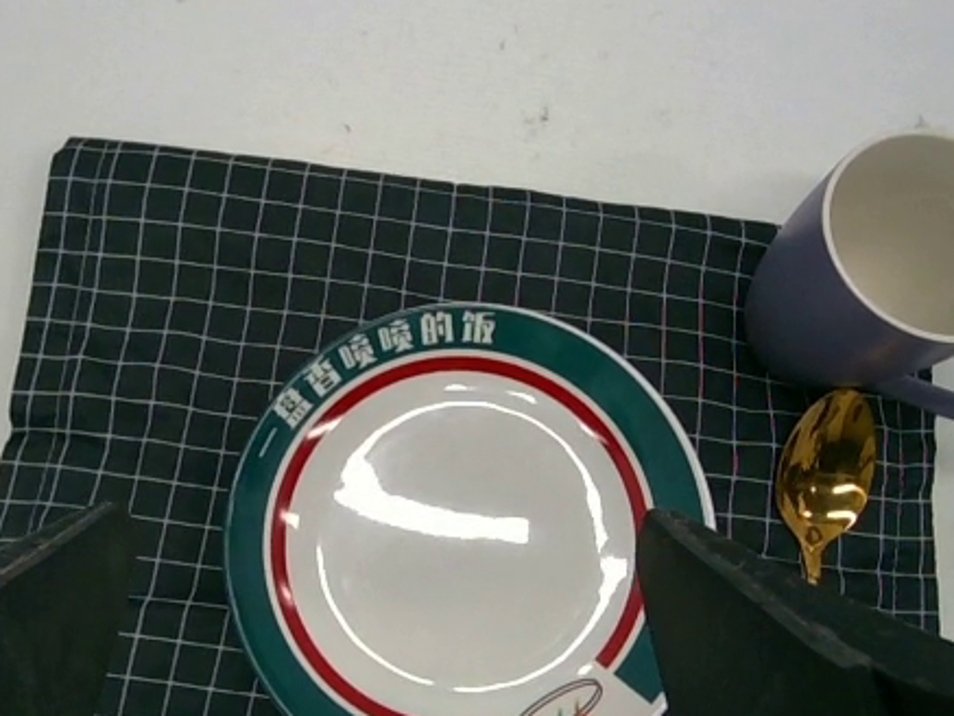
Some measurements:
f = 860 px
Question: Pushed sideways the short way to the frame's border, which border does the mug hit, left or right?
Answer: right

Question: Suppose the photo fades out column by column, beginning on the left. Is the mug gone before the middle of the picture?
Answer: no

